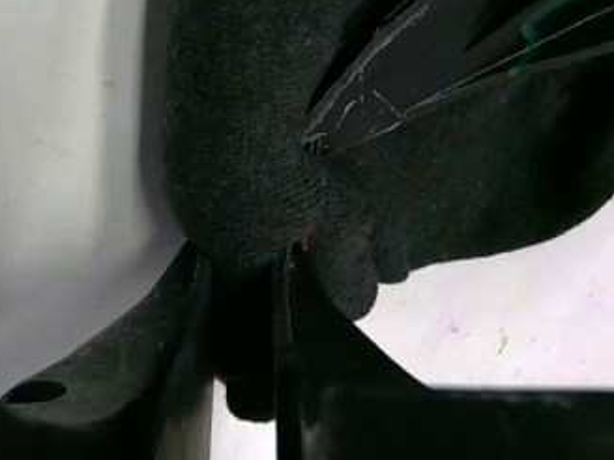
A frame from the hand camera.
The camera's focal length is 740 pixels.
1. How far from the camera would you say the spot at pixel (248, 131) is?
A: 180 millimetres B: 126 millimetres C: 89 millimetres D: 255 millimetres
B
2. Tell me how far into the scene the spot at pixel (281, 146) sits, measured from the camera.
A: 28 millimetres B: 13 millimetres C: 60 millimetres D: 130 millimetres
D
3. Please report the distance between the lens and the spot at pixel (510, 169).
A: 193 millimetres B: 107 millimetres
A
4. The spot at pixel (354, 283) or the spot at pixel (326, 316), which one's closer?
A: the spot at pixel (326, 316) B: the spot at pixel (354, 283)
A
